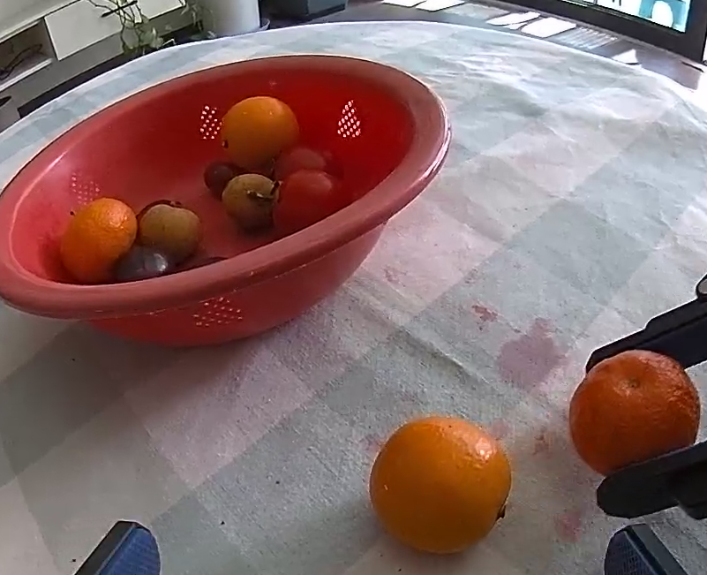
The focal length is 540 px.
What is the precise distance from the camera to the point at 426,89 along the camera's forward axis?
223 millimetres

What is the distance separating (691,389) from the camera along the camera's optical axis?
0.422 feet

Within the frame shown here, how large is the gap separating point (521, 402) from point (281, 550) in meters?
0.09

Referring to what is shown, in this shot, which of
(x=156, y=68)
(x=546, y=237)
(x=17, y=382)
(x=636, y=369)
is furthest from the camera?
(x=156, y=68)

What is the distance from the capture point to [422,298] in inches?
8.37

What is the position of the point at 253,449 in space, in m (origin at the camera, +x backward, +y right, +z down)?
(-0.170, -0.033, 0.052)

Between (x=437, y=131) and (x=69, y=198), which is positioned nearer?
(x=437, y=131)

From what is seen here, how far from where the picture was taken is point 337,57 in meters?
0.26

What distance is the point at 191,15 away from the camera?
1.87m

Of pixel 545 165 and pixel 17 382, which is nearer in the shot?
pixel 17 382

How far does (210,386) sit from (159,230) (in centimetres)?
7.7

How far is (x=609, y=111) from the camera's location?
32.7 cm

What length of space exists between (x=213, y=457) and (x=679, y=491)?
141mm

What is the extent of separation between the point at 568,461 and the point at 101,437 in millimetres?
162

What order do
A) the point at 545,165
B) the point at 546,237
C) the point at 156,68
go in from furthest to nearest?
1. the point at 156,68
2. the point at 545,165
3. the point at 546,237

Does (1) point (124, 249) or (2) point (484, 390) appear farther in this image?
(1) point (124, 249)

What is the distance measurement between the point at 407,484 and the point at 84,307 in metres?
0.10

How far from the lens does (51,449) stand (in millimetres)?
175

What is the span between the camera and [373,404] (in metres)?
0.18

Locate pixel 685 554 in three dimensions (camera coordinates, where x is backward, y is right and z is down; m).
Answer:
(-0.126, 0.100, 0.076)

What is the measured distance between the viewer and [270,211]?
238 mm

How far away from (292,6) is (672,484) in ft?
7.98

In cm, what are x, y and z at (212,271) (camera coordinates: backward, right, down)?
(-14.1, -3.7, -0.5)
